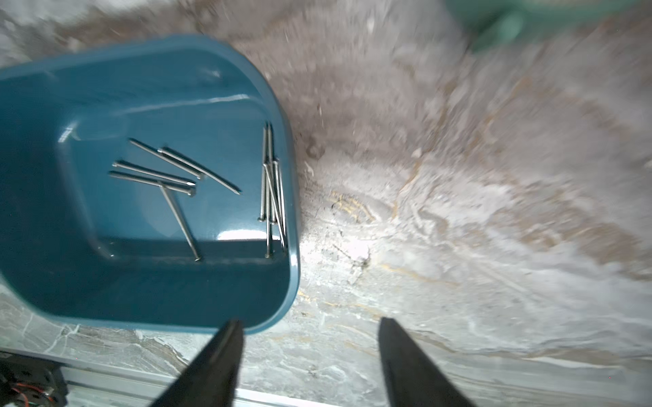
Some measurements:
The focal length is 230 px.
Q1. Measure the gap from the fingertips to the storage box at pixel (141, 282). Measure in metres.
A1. ~0.206 m

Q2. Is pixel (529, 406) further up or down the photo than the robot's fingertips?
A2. Down

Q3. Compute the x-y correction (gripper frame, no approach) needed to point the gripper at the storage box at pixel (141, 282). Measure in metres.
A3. Left: 0.167 m, down: 0.071 m

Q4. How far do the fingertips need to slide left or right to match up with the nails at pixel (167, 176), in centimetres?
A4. Left: 13.6 cm

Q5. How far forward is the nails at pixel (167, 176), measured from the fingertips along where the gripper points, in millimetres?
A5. ~130 mm

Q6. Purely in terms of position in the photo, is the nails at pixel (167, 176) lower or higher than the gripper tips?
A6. Higher

